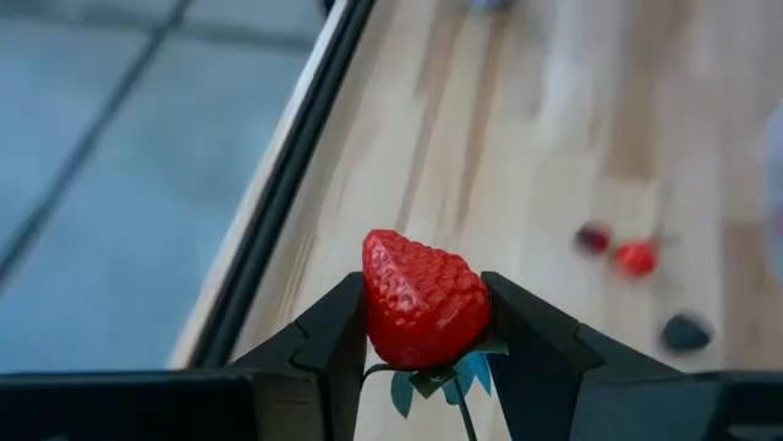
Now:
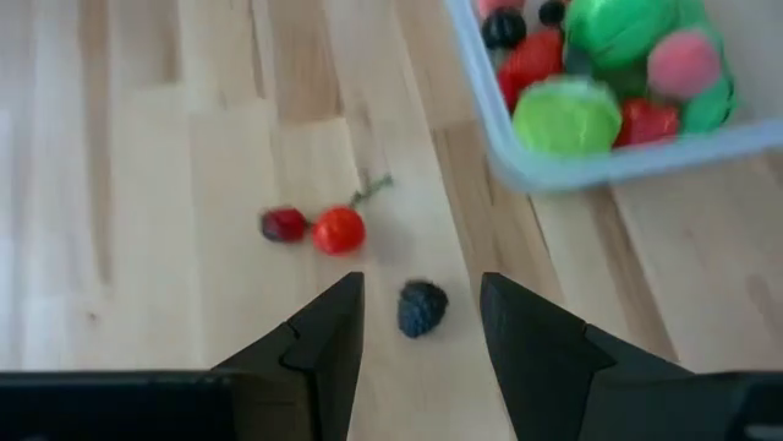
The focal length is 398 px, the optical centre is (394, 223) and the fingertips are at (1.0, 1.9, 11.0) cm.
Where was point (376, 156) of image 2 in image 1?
[670, 221]
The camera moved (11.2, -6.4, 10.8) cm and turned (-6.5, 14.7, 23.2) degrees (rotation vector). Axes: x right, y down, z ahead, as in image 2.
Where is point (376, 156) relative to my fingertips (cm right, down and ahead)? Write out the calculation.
Match in image 1: (670, 221)
Lens distortion: small
With the camera's turn undone = (670, 221) rotated by (6.5, -14.7, -23.2) degrees = (517, 101)
Parallax in x = 517 − 376 = 141 px
Pixels from centre = 517 − 394 = 123 px
Depth = (focal length × move right − pixels from centre × move ahead) / parallax = (398 × 11.2 − 123 × 10.8) / 141 = (4457.6 − 1328.4) / 141 = 3129.2 / 141 = 22.2 cm
Right of the camera = (x − centre x) × depth / focal length = (376 − 394) × 22.2 / 398 = -1.0 cm
Down from the camera = (y − centre y) × depth / focal length = (156 − 223) × 22.2 / 398 = -3.7 cm
From the fingertips = (right, down, depth) − fingertips = (-1.0, -3.7, 22.2) − (1.0, 1.9, 11.0) = (-2.0, -5.6, 11.2) cm
Would closing now pinch that exact spot? no
